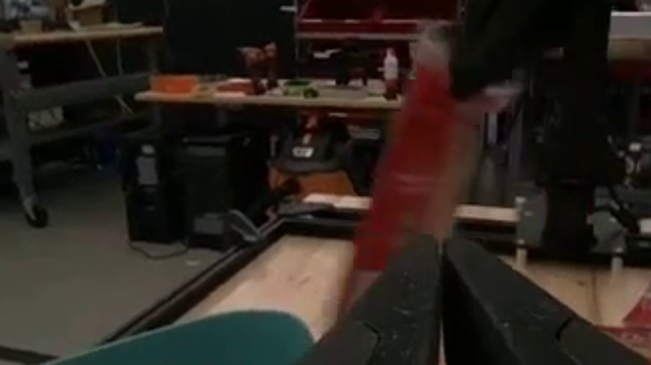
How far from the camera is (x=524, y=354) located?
0.210ft

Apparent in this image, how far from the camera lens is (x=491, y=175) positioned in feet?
10.98

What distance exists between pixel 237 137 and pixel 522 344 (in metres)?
3.55

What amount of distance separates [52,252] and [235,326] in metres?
3.53

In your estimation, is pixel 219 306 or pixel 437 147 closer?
pixel 437 147

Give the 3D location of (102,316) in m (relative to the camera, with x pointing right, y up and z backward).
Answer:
(-0.950, -0.573, -2.891)

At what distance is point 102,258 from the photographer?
3.54m

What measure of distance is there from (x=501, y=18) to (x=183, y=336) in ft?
0.83

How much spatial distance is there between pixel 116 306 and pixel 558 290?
2.59 metres

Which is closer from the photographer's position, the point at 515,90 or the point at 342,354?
the point at 342,354

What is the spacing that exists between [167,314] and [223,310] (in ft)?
0.19

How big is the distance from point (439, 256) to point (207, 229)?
3.57 m

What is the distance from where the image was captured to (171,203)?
3.68m

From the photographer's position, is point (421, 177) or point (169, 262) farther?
point (169, 262)

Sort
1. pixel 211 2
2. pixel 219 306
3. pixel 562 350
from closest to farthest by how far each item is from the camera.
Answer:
pixel 562 350, pixel 219 306, pixel 211 2

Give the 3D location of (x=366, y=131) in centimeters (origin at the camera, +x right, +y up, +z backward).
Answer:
(23.2, 28.1, -353.6)

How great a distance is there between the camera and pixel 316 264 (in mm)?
843

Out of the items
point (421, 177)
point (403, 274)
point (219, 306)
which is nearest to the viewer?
point (403, 274)

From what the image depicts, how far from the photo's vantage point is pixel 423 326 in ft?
0.23

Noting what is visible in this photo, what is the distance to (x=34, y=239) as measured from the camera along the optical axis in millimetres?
3872

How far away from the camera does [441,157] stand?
298mm

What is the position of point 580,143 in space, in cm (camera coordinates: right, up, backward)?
(28.0, 4.2, -67.8)

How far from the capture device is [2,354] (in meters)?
2.65
